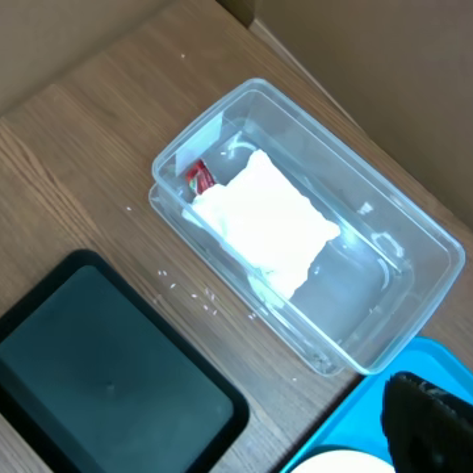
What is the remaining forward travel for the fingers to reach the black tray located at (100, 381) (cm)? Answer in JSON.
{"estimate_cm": 29.2}
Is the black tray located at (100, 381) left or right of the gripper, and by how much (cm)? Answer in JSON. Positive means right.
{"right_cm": -9.2}
